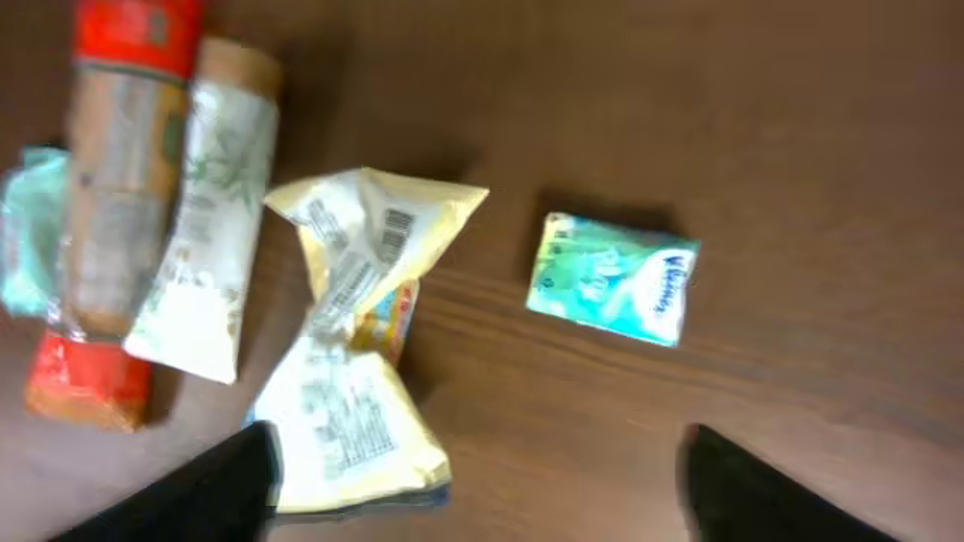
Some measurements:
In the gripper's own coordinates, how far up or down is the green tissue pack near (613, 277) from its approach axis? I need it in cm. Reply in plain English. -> In gripper coordinates, the vertical correction needed to align with the green tissue pack near (613, 277) is 3.0 cm down.
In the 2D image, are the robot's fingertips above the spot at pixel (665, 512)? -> Yes.
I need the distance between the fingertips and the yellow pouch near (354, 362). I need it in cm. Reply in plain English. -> From the fingertips, the distance to the yellow pouch near (354, 362) comes to 14.2 cm.
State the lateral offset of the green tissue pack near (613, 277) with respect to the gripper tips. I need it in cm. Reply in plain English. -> The lateral shift required before the jaws line up with the green tissue pack near (613, 277) is 6.4 cm right.
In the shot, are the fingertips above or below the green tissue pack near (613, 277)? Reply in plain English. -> The fingertips appear below the green tissue pack near (613, 277) in the shot.
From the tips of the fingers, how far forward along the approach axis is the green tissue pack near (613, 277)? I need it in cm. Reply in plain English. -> Along the tool axis, the green tissue pack near (613, 277) sits beyond the tool tip by 14.1 cm.
